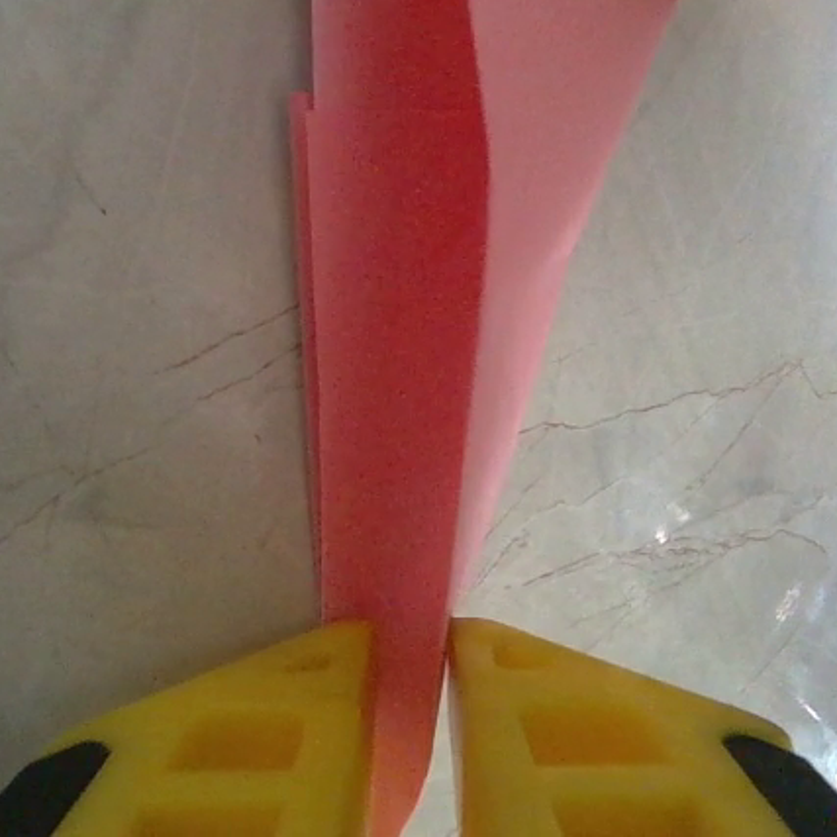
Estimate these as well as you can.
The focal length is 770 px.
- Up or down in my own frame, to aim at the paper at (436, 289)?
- up
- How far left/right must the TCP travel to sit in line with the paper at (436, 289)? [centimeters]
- 0.3 cm right
